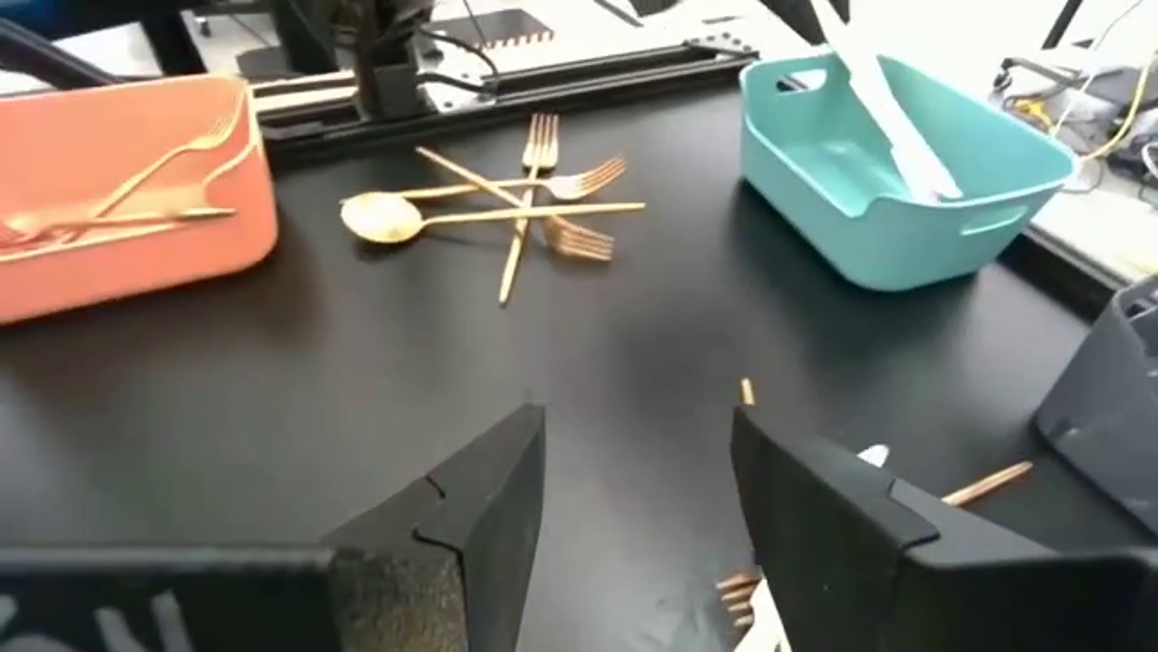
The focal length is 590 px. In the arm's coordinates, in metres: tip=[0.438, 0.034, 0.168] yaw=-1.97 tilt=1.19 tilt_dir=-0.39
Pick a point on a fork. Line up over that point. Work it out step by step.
Fork: pixel (572, 187)
Spot straight below the gripper: below the image
Error right in the image: about -0.032 m
Error up in the image: about 0.347 m
Image right, in the arm's axes = (cos(yaw), sin(yaw)) = (cos(-1.97), sin(-1.97)) = (-0.389, -0.921)
Image up, in the arm's axes = (-sin(yaw), cos(yaw)) = (0.921, -0.389)
Move = error right * image right + error up * image up = -0.032 * (-0.389, -0.921) + 0.347 * (0.921, -0.389) = (0.332, -0.106) m
New position = tip + move = (0.438, 0.034) + (0.332, -0.106) = (0.770, -0.072) m
Distance to move = sqrt(0.332^2 + (-0.106)^2) = 0.349 m
Already lined up (within 0.02 m)? 0.349 >= 0.02, so no
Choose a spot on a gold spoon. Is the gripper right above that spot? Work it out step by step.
Gold spoon: pixel (384, 220)
Spot straight below the gripper: below the image
Error right in the image: about -0.162 m
Error up in the image: about 0.286 m
Image right, in the arm's axes = (cos(yaw), sin(yaw)) = (cos(-1.97), sin(-1.97)) = (-0.389, -0.921)
Image up, in the arm's axes = (-sin(yaw), cos(yaw)) = (0.921, -0.389)
Move = error right * image right + error up * image up = -0.162 * (-0.389, -0.921) + 0.286 * (0.921, -0.389) = (0.326, 0.038) m
New position = tip + move = (0.438, 0.034) + (0.326, 0.038) = (0.764, 0.072) m
Distance to move = sqrt(0.326^2 + 0.038^2) = 0.328 m
Lined up (within 0.02 m)? 0.328 >= 0.02, so no
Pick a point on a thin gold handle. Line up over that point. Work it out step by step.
Thin gold handle: pixel (509, 214)
Spot straight below the gripper: below the image
Error right in the image: about -0.077 m
Error up in the image: about 0.304 m
Image right, in the arm's axes = (cos(yaw), sin(yaw)) = (cos(-1.97), sin(-1.97)) = (-0.389, -0.921)
Image up, in the arm's axes = (-sin(yaw), cos(yaw)) = (0.921, -0.389)
Move = error right * image right + error up * image up = -0.077 * (-0.389, -0.921) + 0.304 * (0.921, -0.389) = (0.310, -0.047) m
New position = tip + move = (0.438, 0.034) + (0.310, -0.047) = (0.748, -0.013) m
Distance to move = sqrt(0.310^2 + (-0.047)^2) = 0.314 m
Already lined up (within 0.02 m)? 0.314 >= 0.02, so no
